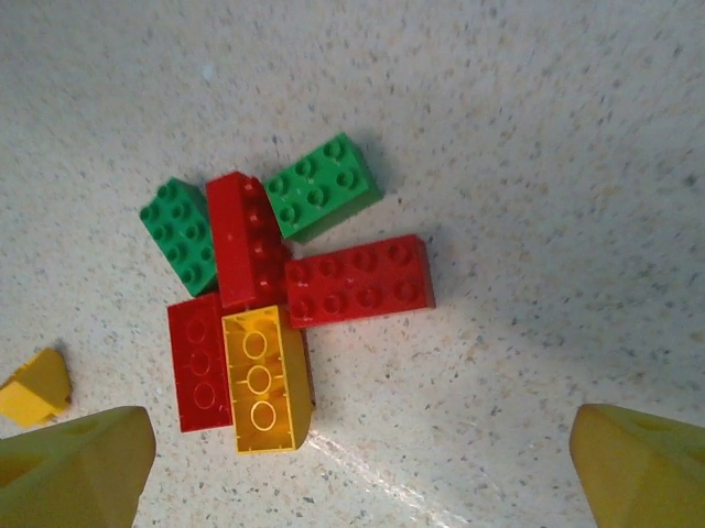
**How far is it from the yellow brick at 268,374 over to the green brick at 328,186 in inches? No need to be exact.**
They're about 4 inches apart.

**I need the width of the green brick at 328,186. (in inches) No need to be exact.**
The green brick at 328,186: about 2 inches.

**Check whether the width of the yellow brick at 268,374 is under 3 inches.**
Yep.

